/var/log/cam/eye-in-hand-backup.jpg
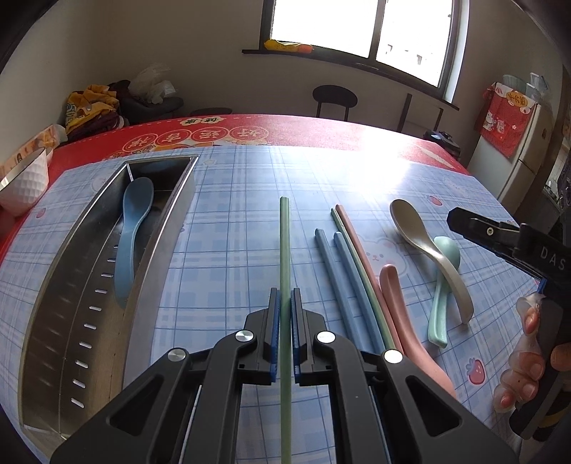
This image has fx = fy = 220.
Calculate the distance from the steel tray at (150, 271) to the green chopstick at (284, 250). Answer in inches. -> approximately 3.3 in
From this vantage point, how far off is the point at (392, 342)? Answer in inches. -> approximately 4.8 in
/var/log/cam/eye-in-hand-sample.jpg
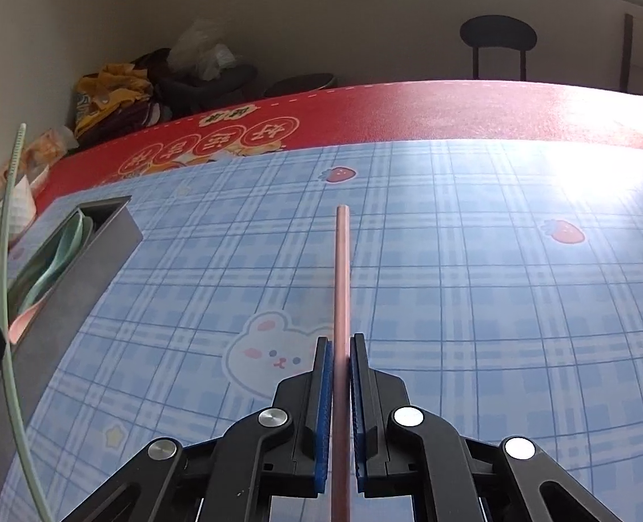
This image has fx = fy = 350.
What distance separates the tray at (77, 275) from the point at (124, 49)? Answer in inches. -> approximately 48.3 in
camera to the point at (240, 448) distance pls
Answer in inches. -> approximately 2.7 in
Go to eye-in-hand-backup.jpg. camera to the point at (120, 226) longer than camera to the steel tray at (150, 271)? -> yep
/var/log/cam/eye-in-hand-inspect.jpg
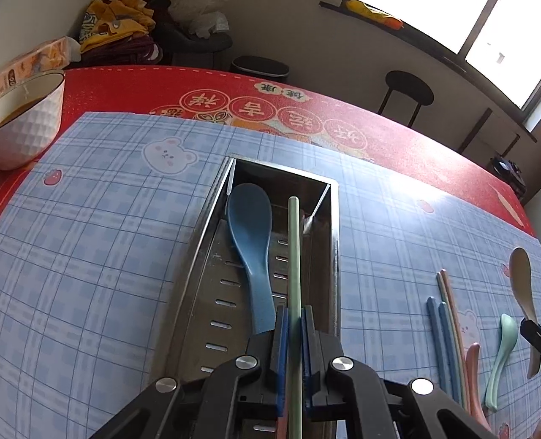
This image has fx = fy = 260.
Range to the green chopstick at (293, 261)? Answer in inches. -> approximately 5.1 in
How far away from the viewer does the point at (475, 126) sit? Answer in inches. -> approximately 41.7 in
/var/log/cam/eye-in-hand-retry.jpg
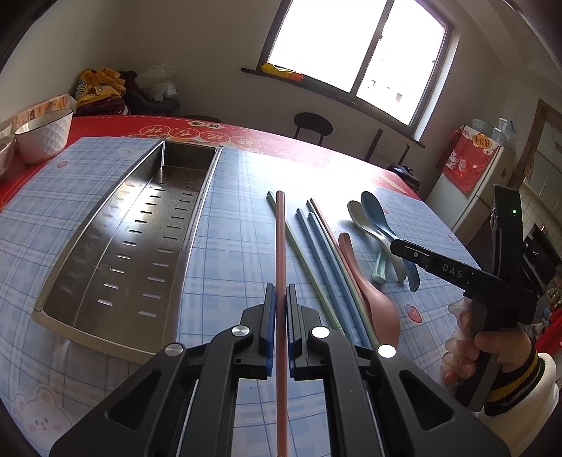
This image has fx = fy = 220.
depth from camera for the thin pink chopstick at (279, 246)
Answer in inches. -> approximately 5.4 in
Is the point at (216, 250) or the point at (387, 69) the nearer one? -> the point at (216, 250)
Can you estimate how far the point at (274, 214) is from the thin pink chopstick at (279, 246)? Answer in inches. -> approximately 5.3 in
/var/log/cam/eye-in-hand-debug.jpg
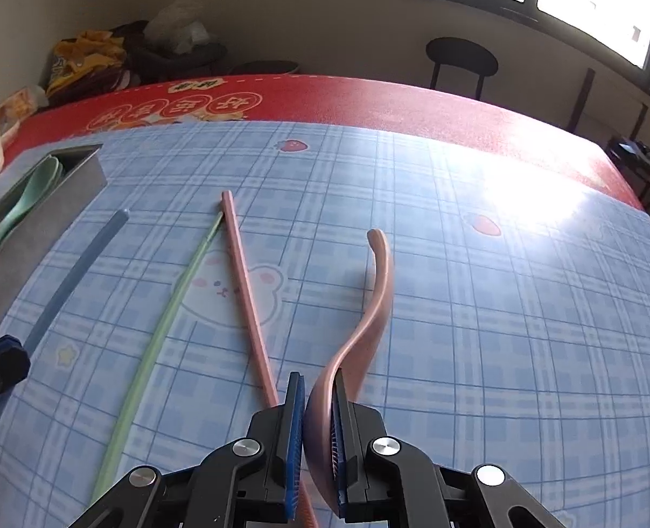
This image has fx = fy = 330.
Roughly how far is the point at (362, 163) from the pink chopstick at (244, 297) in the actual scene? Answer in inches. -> approximately 6.5 in
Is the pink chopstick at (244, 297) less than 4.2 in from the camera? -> nope
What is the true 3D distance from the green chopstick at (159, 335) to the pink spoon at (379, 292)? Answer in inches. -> approximately 4.5 in
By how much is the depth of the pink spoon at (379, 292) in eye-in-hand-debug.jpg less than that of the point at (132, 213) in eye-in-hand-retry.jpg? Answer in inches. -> 1.8 in
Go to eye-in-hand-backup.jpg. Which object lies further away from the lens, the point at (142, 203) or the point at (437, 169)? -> the point at (437, 169)
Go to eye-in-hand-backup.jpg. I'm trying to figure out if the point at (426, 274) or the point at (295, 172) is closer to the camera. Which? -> the point at (426, 274)
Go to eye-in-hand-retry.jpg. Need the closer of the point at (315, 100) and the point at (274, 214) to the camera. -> the point at (274, 214)
